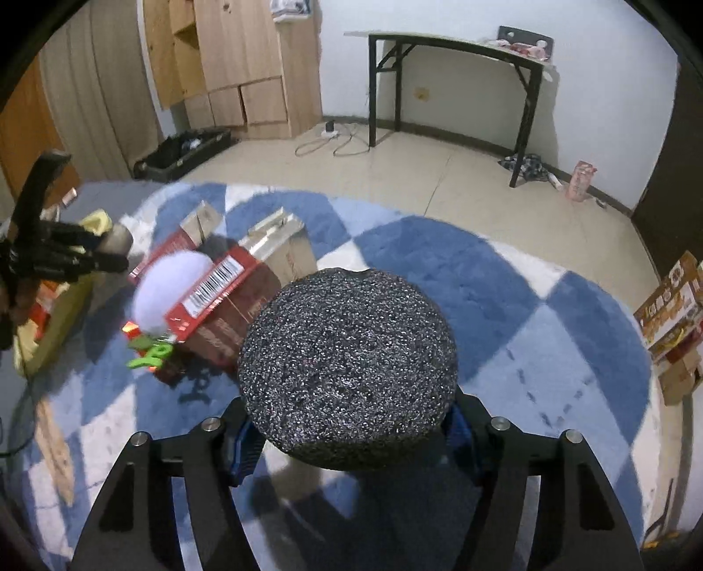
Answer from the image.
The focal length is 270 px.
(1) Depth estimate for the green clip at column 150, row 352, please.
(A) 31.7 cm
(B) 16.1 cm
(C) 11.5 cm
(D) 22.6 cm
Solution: C
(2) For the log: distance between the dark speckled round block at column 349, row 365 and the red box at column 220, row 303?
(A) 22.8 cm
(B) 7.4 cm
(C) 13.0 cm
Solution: B
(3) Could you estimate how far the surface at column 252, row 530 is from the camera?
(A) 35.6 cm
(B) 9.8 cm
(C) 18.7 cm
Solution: B
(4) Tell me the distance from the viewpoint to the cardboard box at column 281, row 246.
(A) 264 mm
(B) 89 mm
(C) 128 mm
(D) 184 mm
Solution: C
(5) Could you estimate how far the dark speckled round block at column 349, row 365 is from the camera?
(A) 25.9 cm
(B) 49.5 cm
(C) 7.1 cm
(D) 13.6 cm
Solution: C
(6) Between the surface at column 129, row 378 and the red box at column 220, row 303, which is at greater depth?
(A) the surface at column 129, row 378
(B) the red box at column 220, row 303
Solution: A
